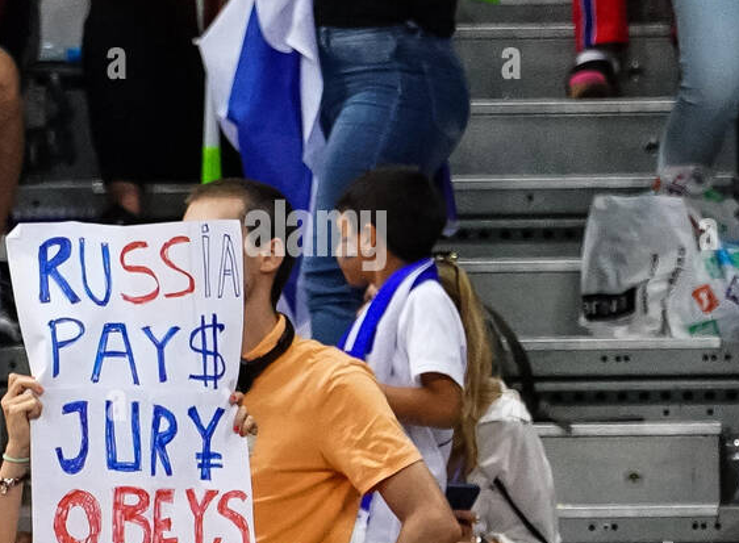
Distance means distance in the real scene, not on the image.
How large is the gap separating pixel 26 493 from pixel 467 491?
6.37ft

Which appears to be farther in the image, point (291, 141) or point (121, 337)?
point (291, 141)

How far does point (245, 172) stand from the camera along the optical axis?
14.0m

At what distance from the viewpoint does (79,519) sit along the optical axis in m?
9.77

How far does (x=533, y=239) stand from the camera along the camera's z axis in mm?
14419

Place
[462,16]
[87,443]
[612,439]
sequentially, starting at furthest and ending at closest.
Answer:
[462,16] → [612,439] → [87,443]

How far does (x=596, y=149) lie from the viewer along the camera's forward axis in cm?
1460

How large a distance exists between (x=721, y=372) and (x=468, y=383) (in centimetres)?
155

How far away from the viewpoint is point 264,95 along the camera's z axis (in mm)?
13625

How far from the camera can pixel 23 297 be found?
990cm

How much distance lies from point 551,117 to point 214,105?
1.09m

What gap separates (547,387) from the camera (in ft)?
44.0

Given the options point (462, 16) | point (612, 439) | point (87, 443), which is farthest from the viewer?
point (462, 16)

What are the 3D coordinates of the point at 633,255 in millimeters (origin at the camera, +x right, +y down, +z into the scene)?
(604, -36, 13608)

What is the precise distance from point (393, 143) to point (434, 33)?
358mm

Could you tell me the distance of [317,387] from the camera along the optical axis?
10.3 m

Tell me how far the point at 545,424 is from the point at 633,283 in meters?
0.63

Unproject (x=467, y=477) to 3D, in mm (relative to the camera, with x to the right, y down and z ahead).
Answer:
(196, 414, 11915)

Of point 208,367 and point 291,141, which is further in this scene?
point 291,141

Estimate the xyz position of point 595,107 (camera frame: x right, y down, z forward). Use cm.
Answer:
(55, -40, 1459)

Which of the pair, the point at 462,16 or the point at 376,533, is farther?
the point at 462,16

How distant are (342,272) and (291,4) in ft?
3.79

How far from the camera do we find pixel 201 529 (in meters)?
9.74
